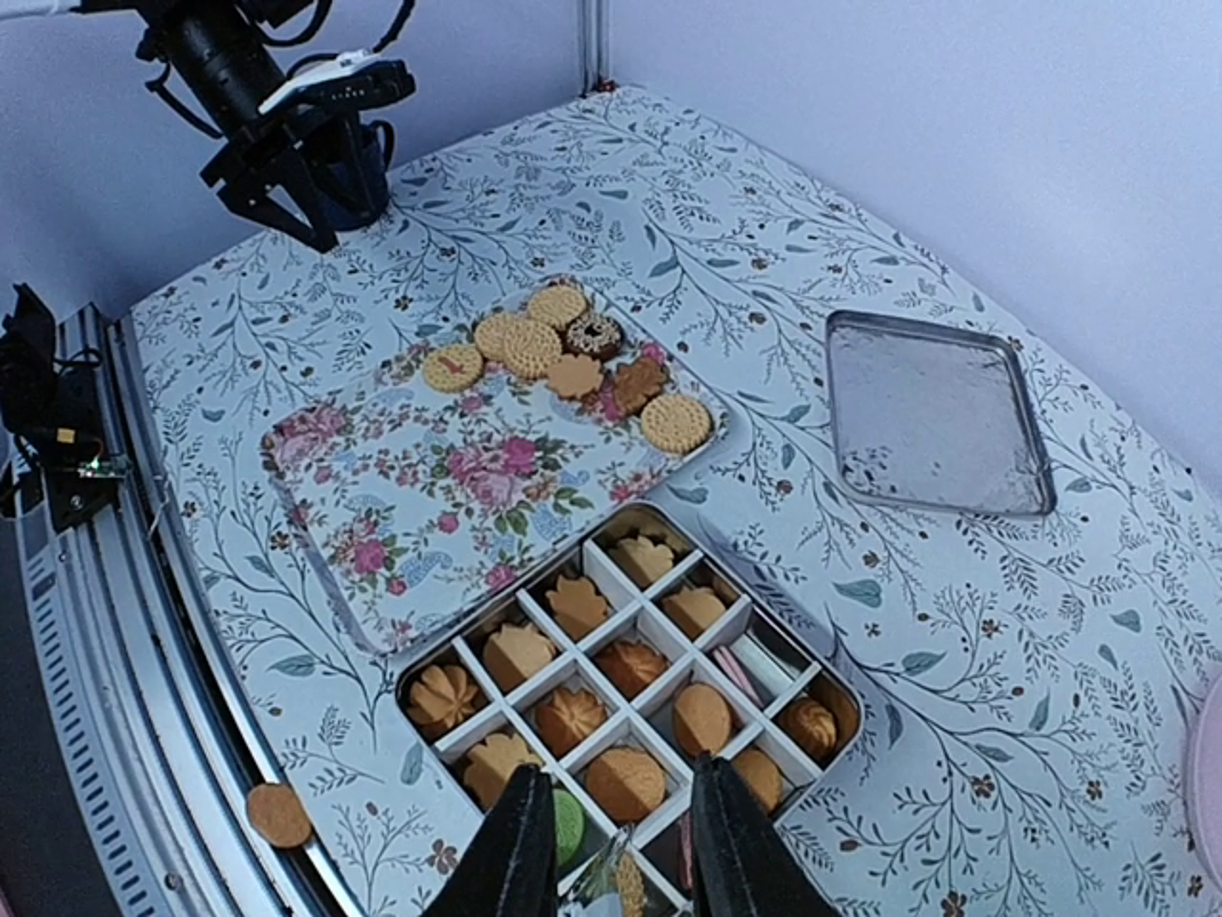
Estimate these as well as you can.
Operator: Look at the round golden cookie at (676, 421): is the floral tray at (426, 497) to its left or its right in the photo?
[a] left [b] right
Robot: a
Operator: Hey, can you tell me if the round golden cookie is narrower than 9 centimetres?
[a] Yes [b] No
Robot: a
